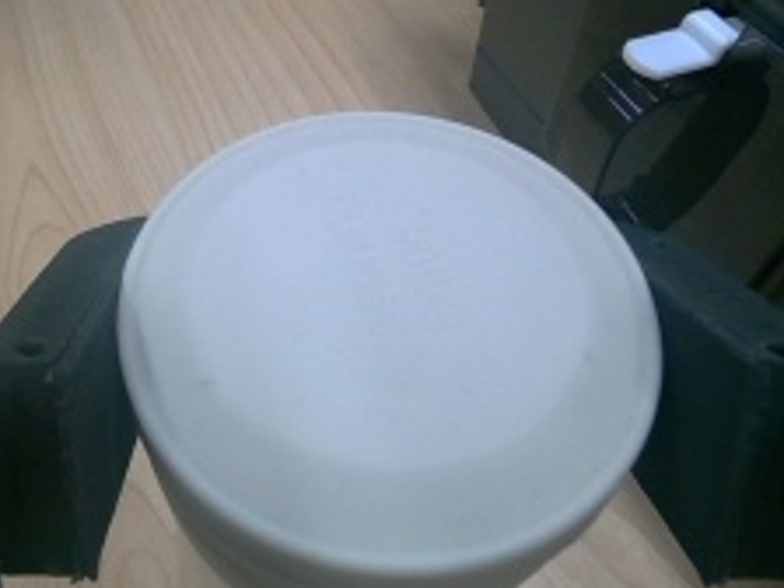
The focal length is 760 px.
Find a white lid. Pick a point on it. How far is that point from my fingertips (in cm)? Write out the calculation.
Where the fingertips would meet: pixel (359, 279), depth ≈ 11.2 cm
White lid: pixel (390, 351), depth ≈ 7.7 cm
Ahead = object depth − fingertip depth = 7.7 − 11.2 = -3.5 cm
Right of the fingertips ≈ 0.0 cm
Down from the fingertips ≈ 0.5 cm
Distance = √(ahead² + right² + down²) = √((-3.5)² + 0.0² + 0.5²) = 3.5 cm
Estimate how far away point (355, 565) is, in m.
0.065
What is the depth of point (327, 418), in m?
0.073
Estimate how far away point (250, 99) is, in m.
0.361
